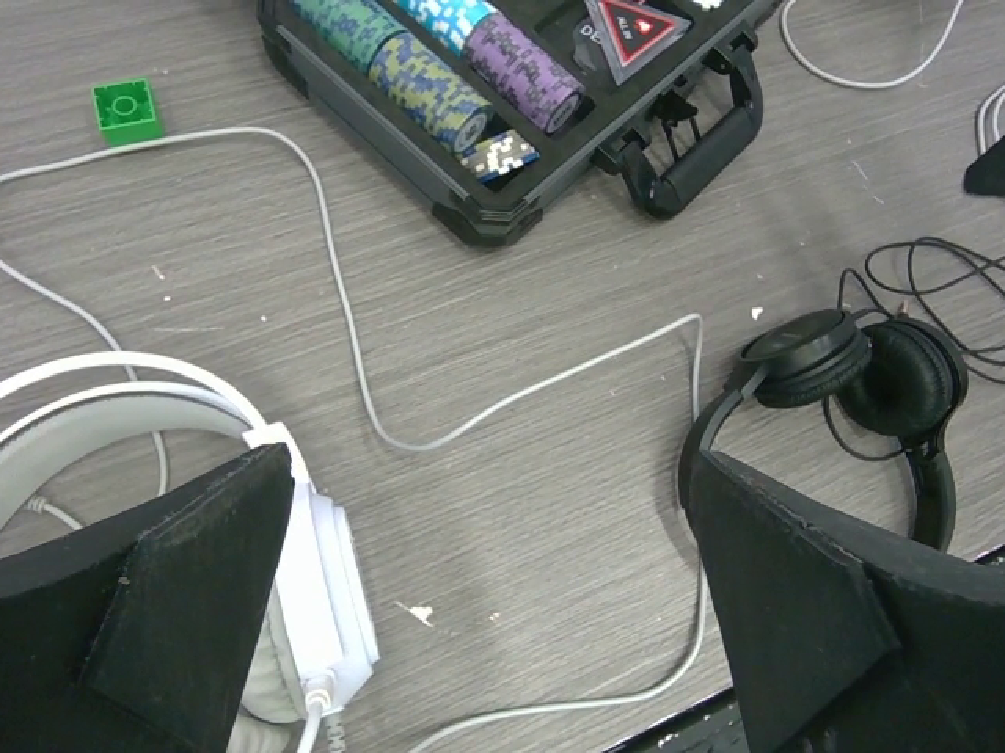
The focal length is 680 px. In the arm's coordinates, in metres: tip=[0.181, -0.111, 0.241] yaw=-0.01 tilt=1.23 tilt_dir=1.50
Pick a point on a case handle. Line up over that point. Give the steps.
Case handle: at (665, 192)
Where the gripper would land: (434, 561)
Error right in the image ≈ 0.137 m
Error up in the image ≈ 0.225 m
Image right, in the arm's axes = (cos(yaw), sin(yaw)) = (cos(-0.01), sin(-0.01)) = (1.000, -0.010)
Image up, in the arm's axes = (-sin(yaw), cos(yaw)) = (0.010, 1.000)
Move = error right × image right + error up × image up = 0.137 × (1.000, -0.010) + 0.225 × (0.010, 1.000) = (0.139, 0.224) m
Goal = tip + move = (0.181, -0.111) + (0.139, 0.224) = (0.320, 0.113) m
Distance to move = √(0.139² + 0.224²) = 0.264 m
Lined up already (within 0.02 m)? 0.264 ≥ 0.02, so no
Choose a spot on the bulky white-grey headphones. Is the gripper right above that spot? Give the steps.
Bulky white-grey headphones: at (313, 659)
Where the gripper would land: (434, 561)
Error right in the image ≈ -0.050 m
Error up in the image ≈ -0.045 m
Image right, in the arm's axes = (cos(yaw), sin(yaw)) = (cos(-0.01), sin(-0.01)) = (1.000, -0.010)
Image up, in the arm's axes = (-sin(yaw), cos(yaw)) = (0.010, 1.000)
Move = error right × image right + error up × image up = -0.050 × (1.000, -0.010) + (-0.045) × (0.010, 1.000) = (-0.050, -0.044) m
Goal = tip + move = (0.181, -0.111) + (-0.050, -0.044) = (0.131, -0.155) m
Distance to move = √((-0.050)² + (-0.044)²) = 0.067 m
Lined up (within 0.02 m)? 0.067 ≥ 0.02, so no
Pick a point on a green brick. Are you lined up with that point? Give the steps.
Green brick: at (124, 98)
Where the gripper would land: (434, 561)
Error right in the image ≈ -0.194 m
Error up in the image ≈ 0.263 m
Image right, in the arm's axes = (cos(yaw), sin(yaw)) = (cos(-0.01), sin(-0.01)) = (1.000, -0.010)
Image up, in the arm's axes = (-sin(yaw), cos(yaw)) = (0.010, 1.000)
Move = error right × image right + error up × image up = -0.194 × (1.000, -0.010) + 0.263 × (0.010, 1.000) = (-0.191, 0.265) m
Goal = tip + move = (0.181, -0.111) + (-0.191, 0.265) = (-0.010, 0.154) m
Distance to move = √((-0.191)² + 0.265²) = 0.327 m
Lined up (within 0.02 m)? 0.327 ≥ 0.02, so no
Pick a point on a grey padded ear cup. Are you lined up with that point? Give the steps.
Grey padded ear cup: at (895, 400)
Where the gripper would land: (434, 561)
Error right in the image ≈ 0.258 m
Error up in the image ≈ 0.087 m
Image right, in the arm's axes = (cos(yaw), sin(yaw)) = (cos(-0.01), sin(-0.01)) = (1.000, -0.010)
Image up, in the arm's axes = (-sin(yaw), cos(yaw)) = (0.010, 1.000)
Move = error right × image right + error up × image up = 0.258 × (1.000, -0.010) + 0.087 × (0.010, 1.000) = (0.259, 0.084) m
Goal = tip + move = (0.181, -0.111) + (0.259, 0.084) = (0.440, -0.027) m
Distance to move = √(0.259² + 0.084²) = 0.272 m
Lined up (within 0.02 m)? 0.272 ≥ 0.02, so no
